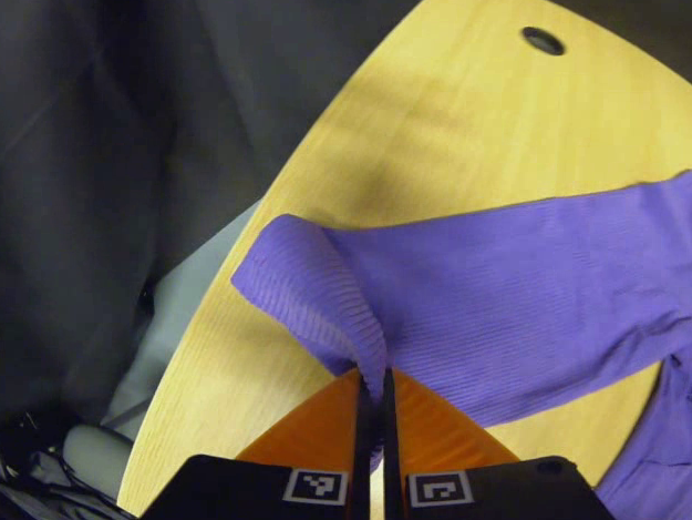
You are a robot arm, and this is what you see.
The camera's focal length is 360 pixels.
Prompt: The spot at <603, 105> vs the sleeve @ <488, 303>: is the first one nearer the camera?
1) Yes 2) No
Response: 2)

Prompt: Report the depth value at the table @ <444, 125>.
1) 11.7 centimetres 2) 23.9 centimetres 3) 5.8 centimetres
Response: 2)

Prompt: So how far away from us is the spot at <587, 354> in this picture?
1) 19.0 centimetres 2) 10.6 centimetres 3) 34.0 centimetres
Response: 1)

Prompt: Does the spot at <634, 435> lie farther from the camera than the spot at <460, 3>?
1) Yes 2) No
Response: 2)

